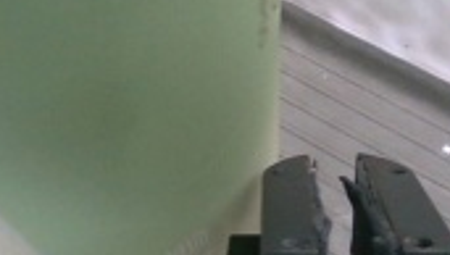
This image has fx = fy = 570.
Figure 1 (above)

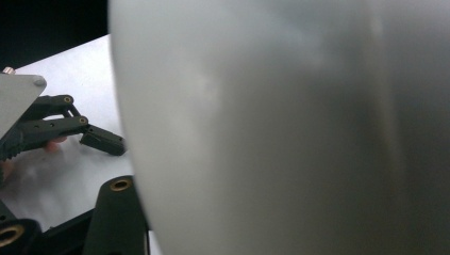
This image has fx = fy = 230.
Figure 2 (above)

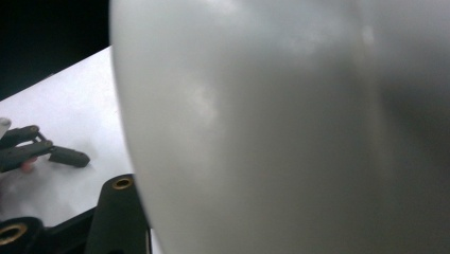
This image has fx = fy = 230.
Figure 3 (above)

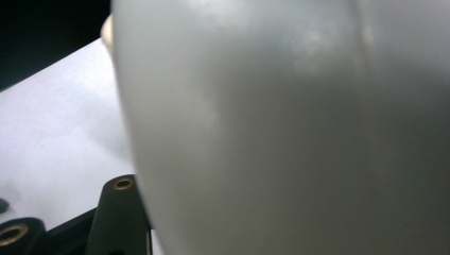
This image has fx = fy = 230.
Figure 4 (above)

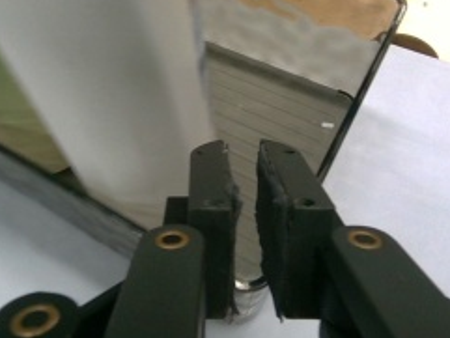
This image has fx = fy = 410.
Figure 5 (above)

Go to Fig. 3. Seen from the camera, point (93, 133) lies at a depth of 13 inches.
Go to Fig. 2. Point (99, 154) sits 9 inches from the camera.
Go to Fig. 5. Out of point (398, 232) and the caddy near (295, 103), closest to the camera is point (398, 232).
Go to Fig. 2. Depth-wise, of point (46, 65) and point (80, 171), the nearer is point (80, 171).
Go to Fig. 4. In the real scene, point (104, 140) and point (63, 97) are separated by 5 inches, point to point.
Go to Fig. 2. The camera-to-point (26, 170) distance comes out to 9 inches.
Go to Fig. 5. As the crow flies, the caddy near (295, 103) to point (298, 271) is 7 inches.
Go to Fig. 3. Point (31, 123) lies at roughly 13 inches from the camera.
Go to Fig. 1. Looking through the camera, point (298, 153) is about 8 inches away.
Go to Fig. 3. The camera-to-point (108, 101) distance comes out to 14 inches.
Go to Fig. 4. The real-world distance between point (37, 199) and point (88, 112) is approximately 6 inches.
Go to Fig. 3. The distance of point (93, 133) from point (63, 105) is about 3 inches.
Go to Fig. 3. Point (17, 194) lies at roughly 11 inches from the camera.
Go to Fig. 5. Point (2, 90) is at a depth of 6 inches.
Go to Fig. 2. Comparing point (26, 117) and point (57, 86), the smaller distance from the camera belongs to point (26, 117).
